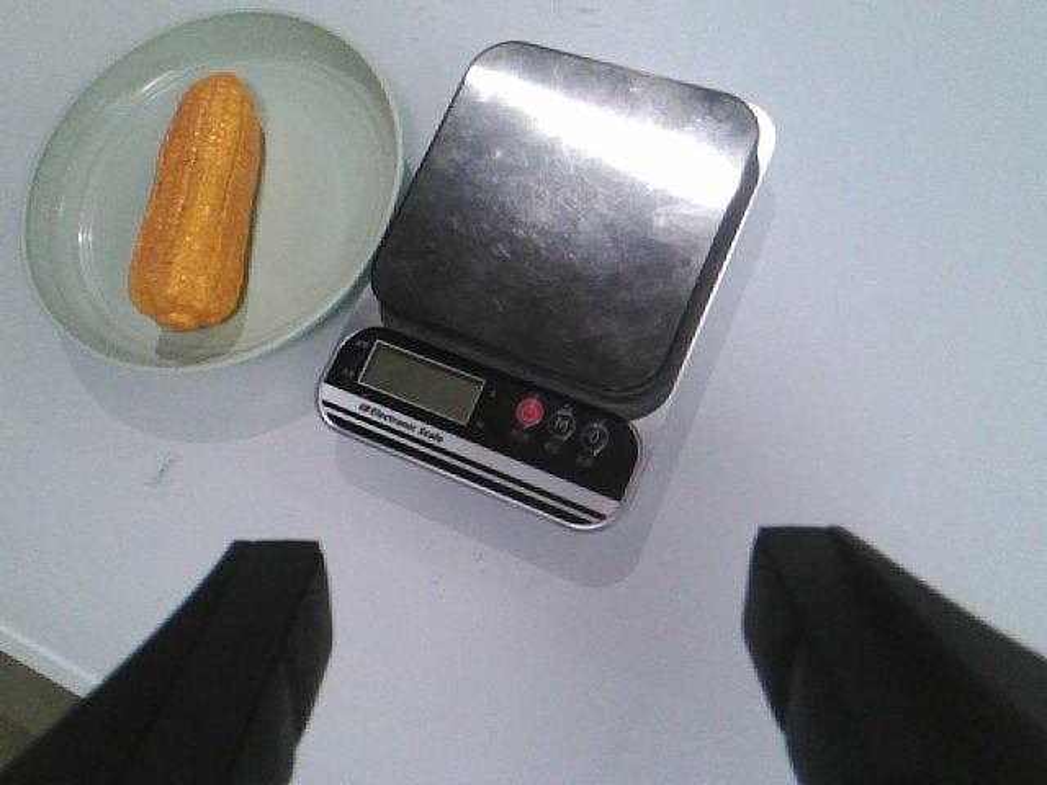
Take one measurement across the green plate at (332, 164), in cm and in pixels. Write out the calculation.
Physical span ~ 19.6 cm
Endpoints: (56, 320), (371, 68)
Apparent span = sqrt((371 - 56)**2 + (320 - 68)**2) = 403 px
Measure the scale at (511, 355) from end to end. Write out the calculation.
Physical span ~ 19.6 cm
Endpoints: (459, 480), (628, 70)
Apparent span = sqrt((628 - 459)**2 + (480 - 70)**2) = 443 px
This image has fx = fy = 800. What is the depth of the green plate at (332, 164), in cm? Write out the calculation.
Distance from the camera = focal length * physical span / apparent span = 800 * 19.6 / 403 = 38.9 cm
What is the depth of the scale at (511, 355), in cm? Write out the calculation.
Distance from the camera = focal length * physical span / apparent span = 800 * 19.6 / 443 = 35.4 cm
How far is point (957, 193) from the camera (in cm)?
36.2
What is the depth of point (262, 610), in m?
0.10
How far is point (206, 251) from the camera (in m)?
0.37
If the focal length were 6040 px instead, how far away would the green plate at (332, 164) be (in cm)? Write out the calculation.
Distance from the camera = focal length * physical span / apparent span = 6040 * 19.6 / 403 = 293.8 cm
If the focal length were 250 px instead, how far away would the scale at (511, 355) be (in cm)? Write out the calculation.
Distance from the camera = focal length * physical span / apparent span = 250 * 19.6 / 443 = 11.1 cm
